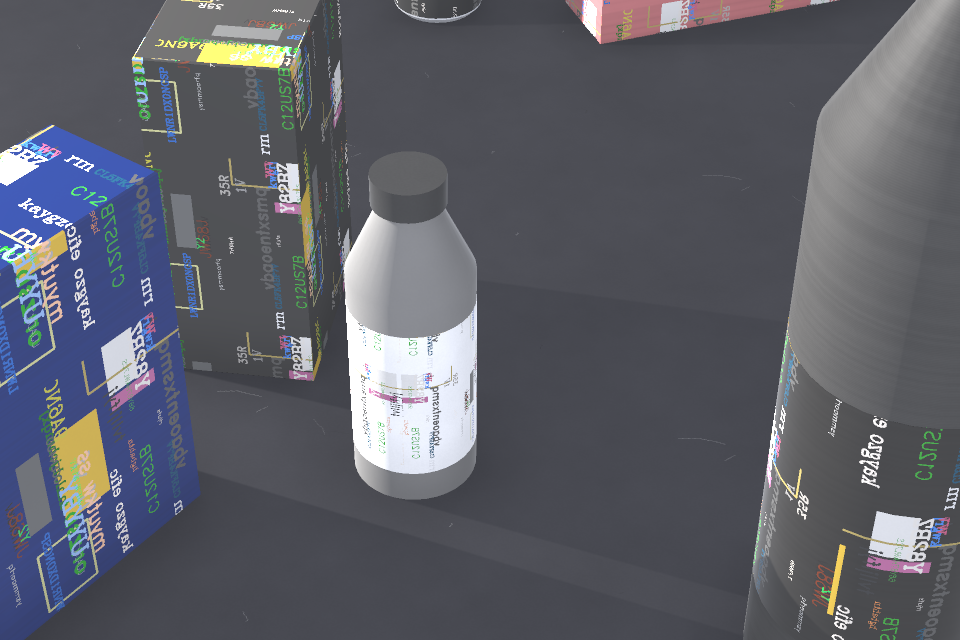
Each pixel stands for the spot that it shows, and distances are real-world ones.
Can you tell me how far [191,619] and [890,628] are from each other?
268 mm

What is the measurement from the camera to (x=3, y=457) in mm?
630

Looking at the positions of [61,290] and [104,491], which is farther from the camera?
[104,491]

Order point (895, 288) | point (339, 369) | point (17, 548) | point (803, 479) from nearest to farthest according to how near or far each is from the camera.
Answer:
1. point (895, 288)
2. point (803, 479)
3. point (17, 548)
4. point (339, 369)

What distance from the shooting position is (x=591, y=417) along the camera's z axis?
0.78 m

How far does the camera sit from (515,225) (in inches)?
35.32

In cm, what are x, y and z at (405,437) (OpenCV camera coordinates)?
(-3.0, 4.8, 72.0)

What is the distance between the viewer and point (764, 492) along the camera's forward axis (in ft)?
2.07

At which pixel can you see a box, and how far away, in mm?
[249,177], 735 mm

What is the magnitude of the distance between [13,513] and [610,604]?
9.14 inches

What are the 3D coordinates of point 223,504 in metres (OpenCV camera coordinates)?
(-0.108, 0.077, 0.740)

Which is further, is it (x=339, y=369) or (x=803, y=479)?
(x=339, y=369)

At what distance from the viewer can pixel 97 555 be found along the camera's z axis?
27.52 inches

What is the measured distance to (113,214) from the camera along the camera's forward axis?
63.0 centimetres

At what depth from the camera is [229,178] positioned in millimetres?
736

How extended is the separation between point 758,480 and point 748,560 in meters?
0.05

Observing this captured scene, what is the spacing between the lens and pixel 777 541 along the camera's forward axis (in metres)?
0.62

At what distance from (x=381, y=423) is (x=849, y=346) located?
236 millimetres
